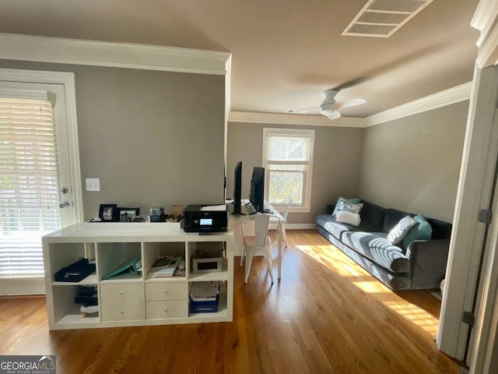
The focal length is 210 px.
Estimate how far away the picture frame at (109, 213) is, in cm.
196.3
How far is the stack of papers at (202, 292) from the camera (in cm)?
187.1
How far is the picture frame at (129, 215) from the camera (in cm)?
199.9
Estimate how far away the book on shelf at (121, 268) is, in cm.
176.8
